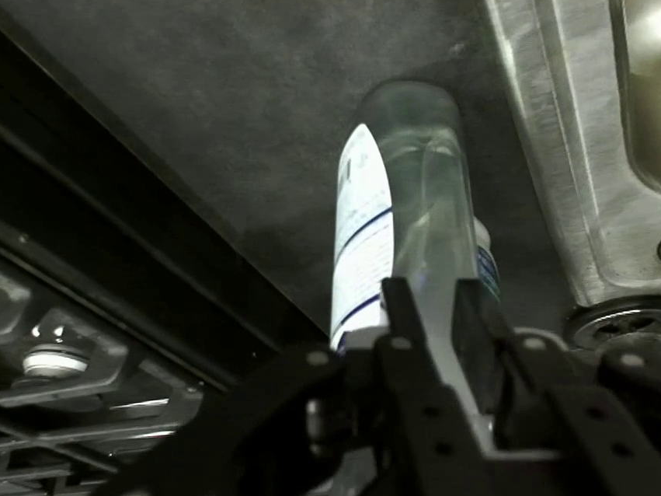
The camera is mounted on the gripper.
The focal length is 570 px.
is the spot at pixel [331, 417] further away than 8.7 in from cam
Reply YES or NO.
NO

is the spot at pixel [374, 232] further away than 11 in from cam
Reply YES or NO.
NO

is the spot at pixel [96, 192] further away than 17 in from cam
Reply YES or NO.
NO

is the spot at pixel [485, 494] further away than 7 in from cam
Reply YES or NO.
NO

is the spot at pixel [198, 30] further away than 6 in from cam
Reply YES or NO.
YES

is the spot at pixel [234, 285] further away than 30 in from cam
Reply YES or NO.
NO

